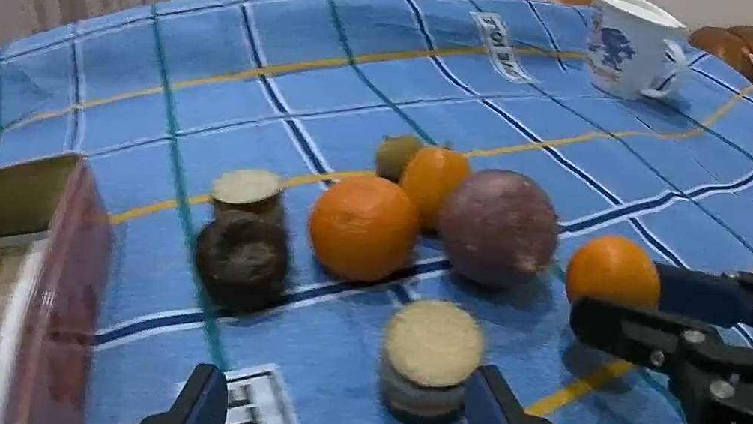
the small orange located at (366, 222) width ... 4cm
